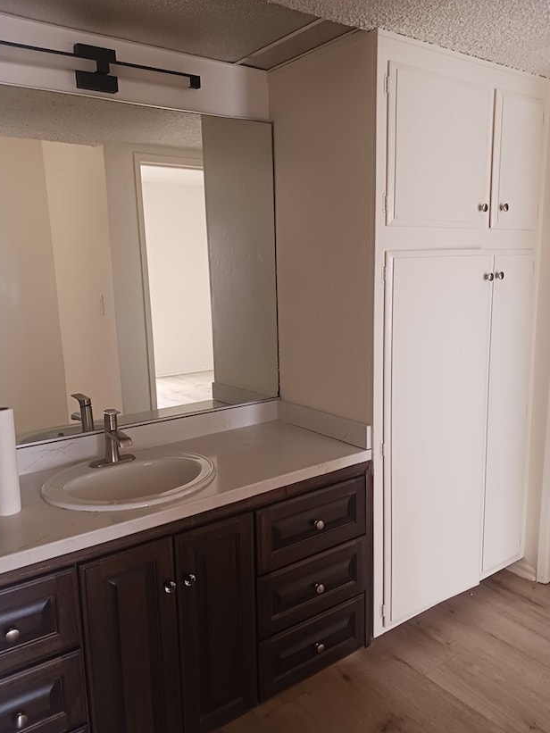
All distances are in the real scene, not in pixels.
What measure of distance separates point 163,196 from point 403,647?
6.11ft

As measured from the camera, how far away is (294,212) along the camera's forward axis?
2.20m

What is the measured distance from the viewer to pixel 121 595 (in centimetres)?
153

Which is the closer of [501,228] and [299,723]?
[299,723]

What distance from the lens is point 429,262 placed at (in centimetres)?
203

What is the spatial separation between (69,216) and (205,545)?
1.09 meters

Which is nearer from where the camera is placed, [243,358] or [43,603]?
[43,603]

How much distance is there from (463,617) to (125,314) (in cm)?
177

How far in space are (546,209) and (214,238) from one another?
4.40ft

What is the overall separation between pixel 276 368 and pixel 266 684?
3.68 ft

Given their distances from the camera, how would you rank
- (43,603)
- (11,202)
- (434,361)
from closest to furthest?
(43,603), (11,202), (434,361)

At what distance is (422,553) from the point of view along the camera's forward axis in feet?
7.25

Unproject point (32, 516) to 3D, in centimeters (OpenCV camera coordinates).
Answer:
(-62, 39, 153)

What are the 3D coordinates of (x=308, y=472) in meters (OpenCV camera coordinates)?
(0.10, 0.33, 1.86)

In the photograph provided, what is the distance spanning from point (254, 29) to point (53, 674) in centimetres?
190

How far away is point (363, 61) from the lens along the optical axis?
1.84 m

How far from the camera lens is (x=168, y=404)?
2.16 metres

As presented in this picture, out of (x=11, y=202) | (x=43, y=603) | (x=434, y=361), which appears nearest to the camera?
(x=43, y=603)

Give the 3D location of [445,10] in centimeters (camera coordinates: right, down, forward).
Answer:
(47, -99, 166)

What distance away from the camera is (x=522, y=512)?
2.62 meters

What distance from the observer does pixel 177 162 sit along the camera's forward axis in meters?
2.10

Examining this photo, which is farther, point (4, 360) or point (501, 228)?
point (501, 228)

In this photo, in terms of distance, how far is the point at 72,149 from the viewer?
1.86 m
